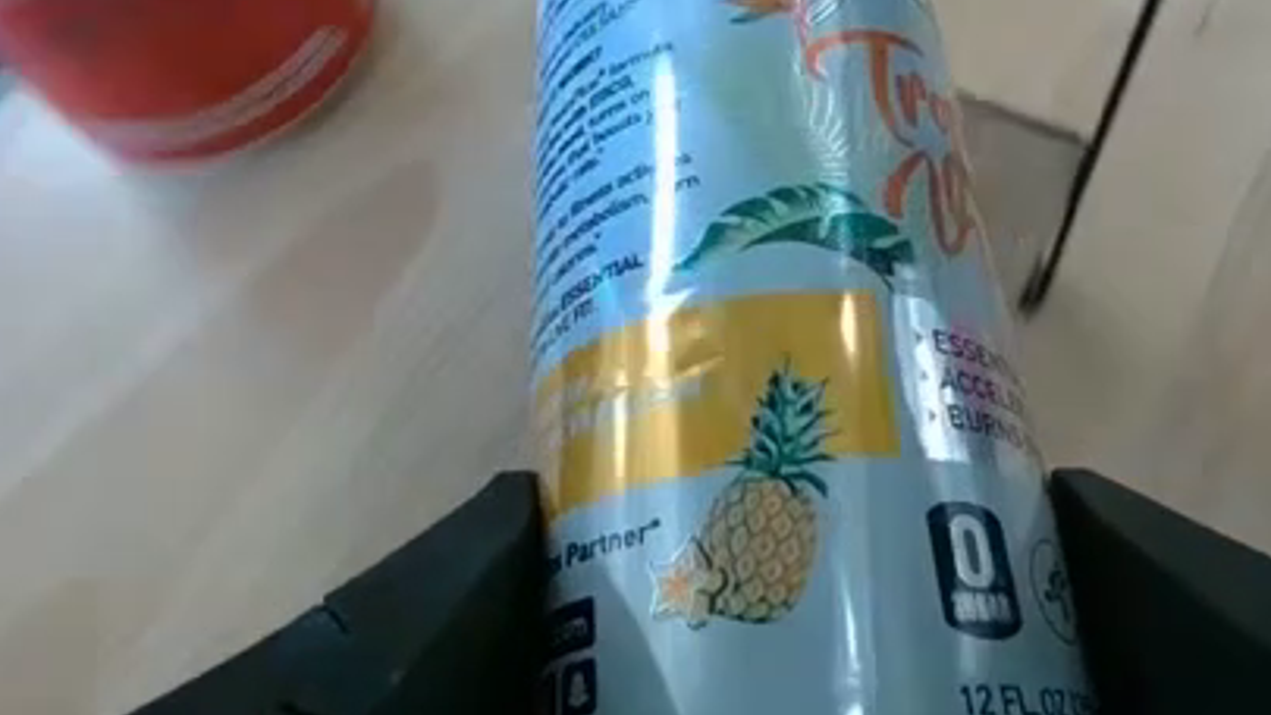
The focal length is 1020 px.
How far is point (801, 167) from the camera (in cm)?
10.0
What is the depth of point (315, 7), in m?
0.174
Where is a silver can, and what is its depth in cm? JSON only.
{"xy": [814, 704], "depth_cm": 7.7}
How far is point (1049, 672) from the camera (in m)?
0.084
